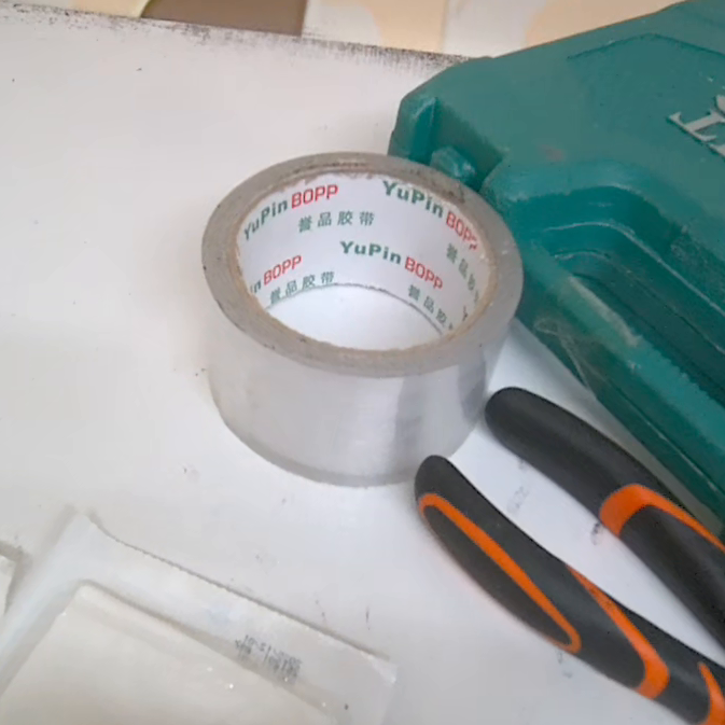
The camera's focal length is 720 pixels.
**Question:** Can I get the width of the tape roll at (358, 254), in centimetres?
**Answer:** 8.5 centimetres

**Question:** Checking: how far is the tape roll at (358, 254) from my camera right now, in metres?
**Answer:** 0.260 metres

